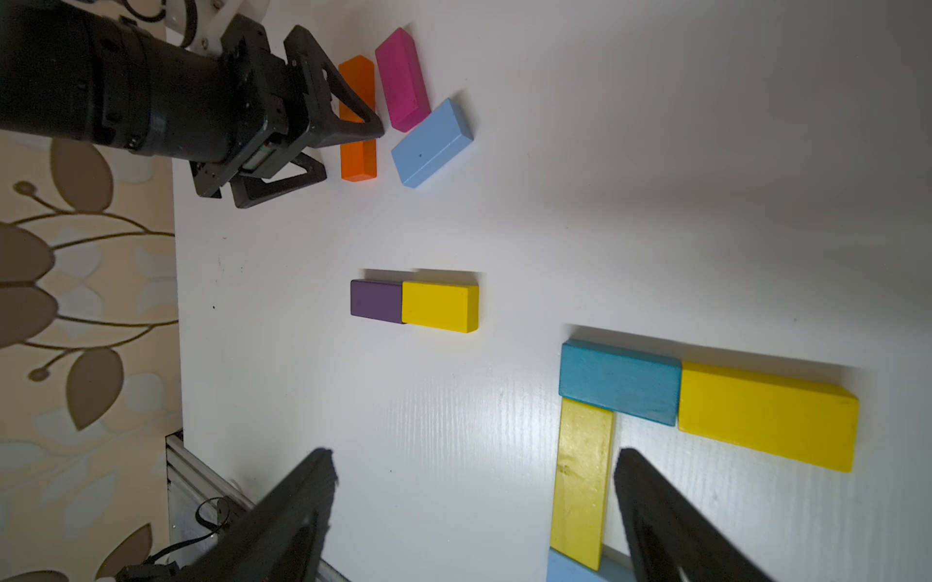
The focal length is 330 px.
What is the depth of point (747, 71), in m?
0.151
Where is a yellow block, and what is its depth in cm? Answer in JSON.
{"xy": [794, 419], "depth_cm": 13.9}
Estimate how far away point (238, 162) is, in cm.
20.9
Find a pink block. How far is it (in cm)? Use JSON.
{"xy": [396, 53], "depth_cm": 23.8}
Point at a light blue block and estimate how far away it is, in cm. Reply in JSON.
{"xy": [441, 136], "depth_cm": 22.1}
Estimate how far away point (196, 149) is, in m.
0.199
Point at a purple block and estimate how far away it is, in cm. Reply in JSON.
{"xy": [374, 296], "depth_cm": 26.3}
